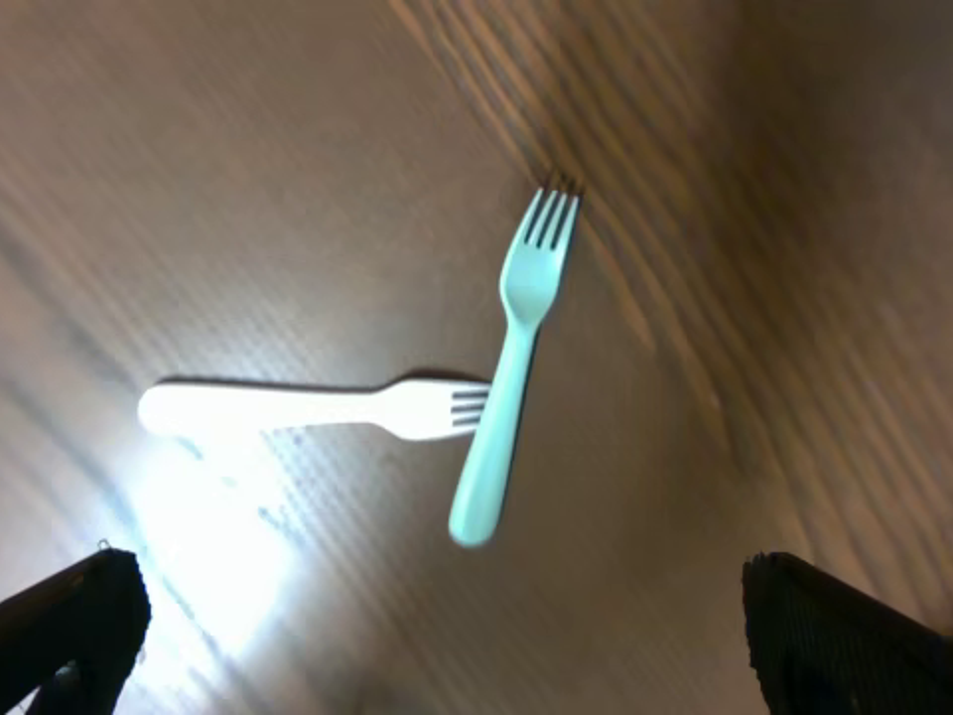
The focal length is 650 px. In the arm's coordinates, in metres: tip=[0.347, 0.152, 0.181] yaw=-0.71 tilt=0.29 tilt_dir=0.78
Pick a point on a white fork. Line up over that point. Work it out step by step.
White fork: at (421, 408)
Where the gripper would land: (424, 363)
Offset right in the image ≈ 0.000 m
Offset up in the image ≈ -0.020 m
Image right, in the arm's axes = (cos(yaw), sin(yaw)) = (cos(-0.71), sin(-0.71)) = (0.758, -0.652)
Image up, in the arm's axes = (-sin(yaw), cos(yaw)) = (0.652, 0.758)
Move = offset right × image right + offset up × image up = 0.000 × (0.758, -0.652) + (-0.020) × (0.652, 0.758) = (-0.013, -0.015) m
Goal = tip + move = (0.347, 0.152) + (-0.013, -0.015) = (0.334, 0.137) m
Length of the move = √((-0.013)² + (-0.015)²) = 0.01985 m
Lined up before moving (within 0.02 m)? 0.01985 < 0.02, so yes
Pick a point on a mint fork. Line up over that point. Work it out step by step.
Mint fork: at (544, 231)
Where the gripper would land: (424, 363)
Offset right in the image ≈ 0.050 m
Offset up in the image ≈ 0.058 m
Image right, in the arm's axes = (cos(yaw), sin(yaw)) = (cos(-0.71), sin(-0.71)) = (0.758, -0.652)
Image up, in the arm's axes = (-sin(yaw), cos(yaw)) = (0.652, 0.758)
Move = offset right × image right + offset up × image up = 0.050 × (0.758, -0.652) + 0.058 × (0.652, 0.758) = (0.076, 0.011) m
Goal = tip + move = (0.347, 0.152) + (0.076, 0.011) = (0.423, 0.163) m
Length of the move = √(0.076² + 0.011²) = 0.077 m
Lined up before moving (within 0.02 m)? 0.077 ≥ 0.02, so no
